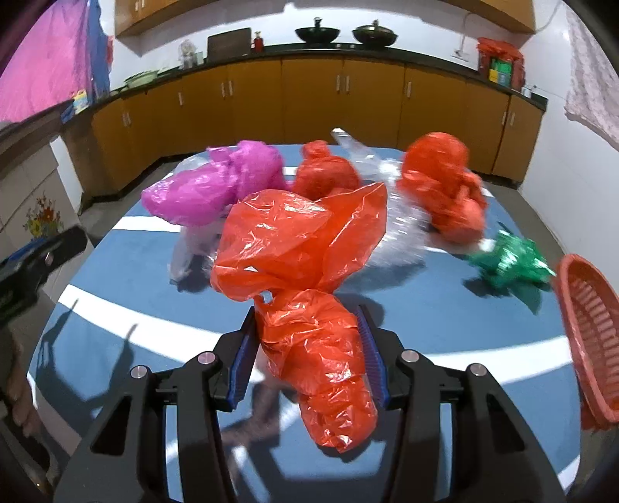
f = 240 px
How far off is the spot at pixel column 259, row 253 from whoever took this picture?
a: 9.2 cm b: 6.4 cm
a

Does the spot at pixel column 441, row 204 or the spot at pixel column 363, row 356 sit farther from the camera?
a: the spot at pixel column 363, row 356 b: the spot at pixel column 441, row 204
b

What's the camera's distance to the spot at pixel column 158, row 144?
a: 72.3 cm b: 333.8 cm c: 717.5 cm d: 155.3 cm
d

What's the camera depth reading for the spot at pixel column 323, row 157?
a: 21.0 cm b: 7.7 cm c: 12.7 cm d: 34.6 cm
a

